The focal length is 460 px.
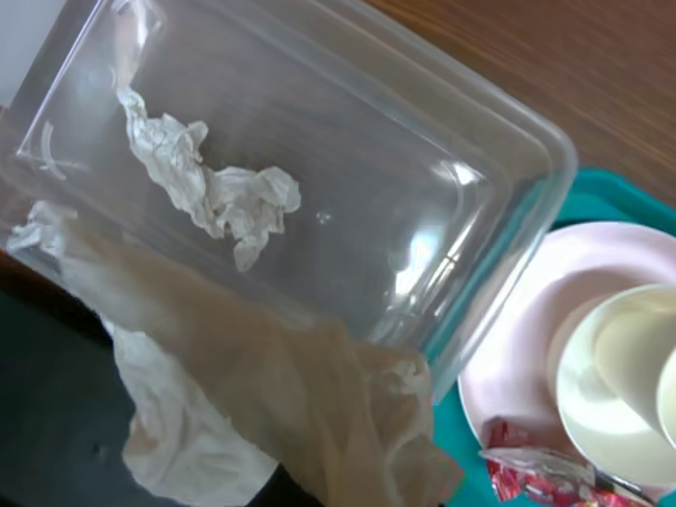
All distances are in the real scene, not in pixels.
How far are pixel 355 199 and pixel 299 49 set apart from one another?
0.355 feet

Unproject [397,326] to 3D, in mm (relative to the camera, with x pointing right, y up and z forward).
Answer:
(41, -50, 312)

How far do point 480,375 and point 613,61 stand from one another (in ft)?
0.754

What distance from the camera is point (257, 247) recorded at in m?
0.314

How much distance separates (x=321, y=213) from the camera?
0.314 meters

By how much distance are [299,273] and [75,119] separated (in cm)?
19.0

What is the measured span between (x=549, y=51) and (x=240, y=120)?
0.215 m

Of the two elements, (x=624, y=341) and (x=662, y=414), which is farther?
(x=624, y=341)

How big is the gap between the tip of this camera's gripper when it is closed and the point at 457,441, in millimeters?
256

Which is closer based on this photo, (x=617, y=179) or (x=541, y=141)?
(x=541, y=141)

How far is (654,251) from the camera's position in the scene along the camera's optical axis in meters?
0.289

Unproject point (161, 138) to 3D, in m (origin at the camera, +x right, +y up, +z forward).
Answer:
(-0.114, 0.074, 0.297)

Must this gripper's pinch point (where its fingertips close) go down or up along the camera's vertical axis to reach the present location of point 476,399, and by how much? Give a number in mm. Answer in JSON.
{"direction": "down", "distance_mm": 63}

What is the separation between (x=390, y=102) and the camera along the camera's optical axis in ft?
1.009

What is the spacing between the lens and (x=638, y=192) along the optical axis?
0.954ft

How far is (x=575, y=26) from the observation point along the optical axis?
0.303m

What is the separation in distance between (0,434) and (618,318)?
1.432ft

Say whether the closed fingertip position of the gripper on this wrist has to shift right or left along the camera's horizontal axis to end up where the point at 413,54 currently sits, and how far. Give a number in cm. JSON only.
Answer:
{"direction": "right", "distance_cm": 3.5}

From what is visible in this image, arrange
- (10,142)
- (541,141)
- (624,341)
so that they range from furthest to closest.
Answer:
(10,142) > (624,341) > (541,141)

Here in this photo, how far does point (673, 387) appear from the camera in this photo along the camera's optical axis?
0.716 feet

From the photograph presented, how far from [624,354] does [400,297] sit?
13.7 centimetres

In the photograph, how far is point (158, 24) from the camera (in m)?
0.316

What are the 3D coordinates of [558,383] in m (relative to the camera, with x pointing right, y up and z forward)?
(0.142, -0.084, 0.290)

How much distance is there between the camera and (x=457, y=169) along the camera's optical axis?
306 mm

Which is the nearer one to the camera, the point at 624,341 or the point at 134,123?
the point at 624,341

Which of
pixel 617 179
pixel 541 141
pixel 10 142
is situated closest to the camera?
pixel 541 141

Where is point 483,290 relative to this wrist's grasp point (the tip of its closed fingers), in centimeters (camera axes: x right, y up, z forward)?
(9.2, 1.0, 19.7)
